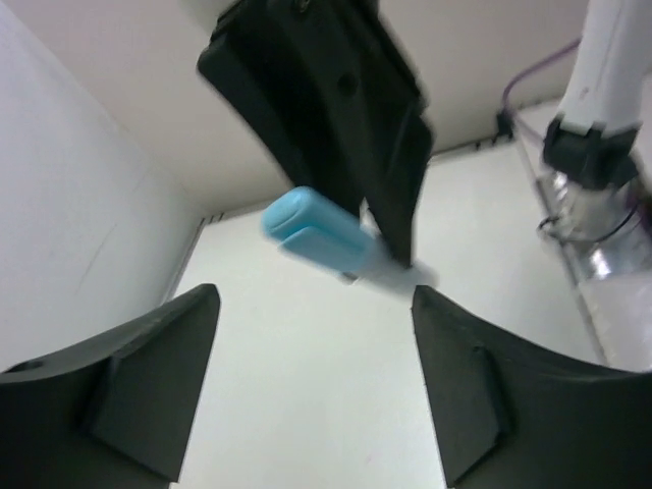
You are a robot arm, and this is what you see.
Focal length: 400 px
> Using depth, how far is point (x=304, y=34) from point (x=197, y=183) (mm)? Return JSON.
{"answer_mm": 848}
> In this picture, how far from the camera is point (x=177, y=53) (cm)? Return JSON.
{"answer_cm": 72.1}
